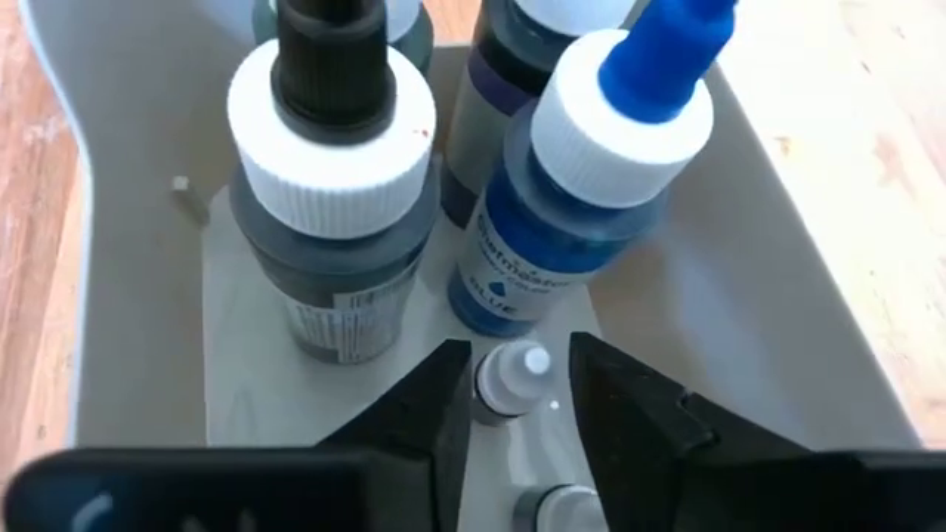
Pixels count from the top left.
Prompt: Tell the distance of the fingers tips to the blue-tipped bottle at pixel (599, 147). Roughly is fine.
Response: 5 cm

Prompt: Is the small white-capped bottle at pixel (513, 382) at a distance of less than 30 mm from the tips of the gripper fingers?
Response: yes

